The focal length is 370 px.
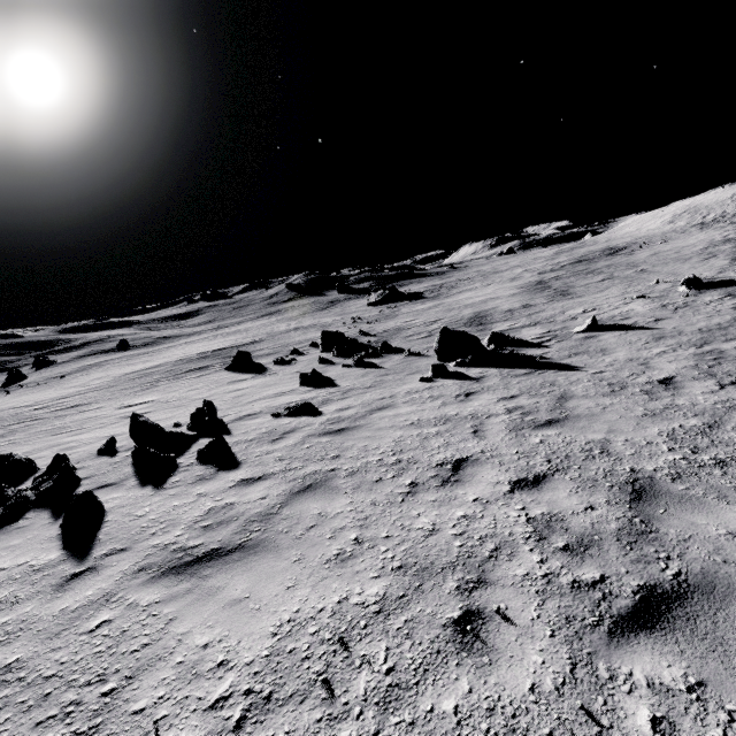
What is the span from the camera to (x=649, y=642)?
96.6 inches

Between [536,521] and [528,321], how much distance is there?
17.9 m

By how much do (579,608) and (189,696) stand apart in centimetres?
283

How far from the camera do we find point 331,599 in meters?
3.17

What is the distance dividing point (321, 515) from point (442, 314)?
26512 mm

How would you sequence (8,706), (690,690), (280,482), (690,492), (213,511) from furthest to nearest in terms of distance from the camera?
(280,482) > (213,511) > (690,492) > (8,706) > (690,690)

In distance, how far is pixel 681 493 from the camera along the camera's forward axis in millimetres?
4035

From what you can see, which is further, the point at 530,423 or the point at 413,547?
the point at 530,423

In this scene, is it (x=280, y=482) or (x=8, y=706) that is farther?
(x=280, y=482)

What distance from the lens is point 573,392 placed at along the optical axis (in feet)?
26.9

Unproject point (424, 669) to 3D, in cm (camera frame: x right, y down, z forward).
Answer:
(38, 200, 244)

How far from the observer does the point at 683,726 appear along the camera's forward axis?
1969mm

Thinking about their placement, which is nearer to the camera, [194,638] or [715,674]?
[715,674]

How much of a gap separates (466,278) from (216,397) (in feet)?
187

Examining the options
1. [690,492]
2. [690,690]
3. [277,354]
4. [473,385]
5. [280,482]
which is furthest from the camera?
[277,354]

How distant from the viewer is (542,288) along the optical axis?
3250 cm

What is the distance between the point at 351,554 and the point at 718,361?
10033 millimetres

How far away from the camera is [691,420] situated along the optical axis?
591cm

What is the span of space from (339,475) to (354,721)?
11.5 ft

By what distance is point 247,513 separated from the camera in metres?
4.88

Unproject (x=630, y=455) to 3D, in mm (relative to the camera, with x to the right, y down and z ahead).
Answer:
(3573, 1196, 5004)

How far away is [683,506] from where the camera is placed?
3.82 metres

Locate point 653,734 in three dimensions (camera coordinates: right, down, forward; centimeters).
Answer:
(151, 194, 195)
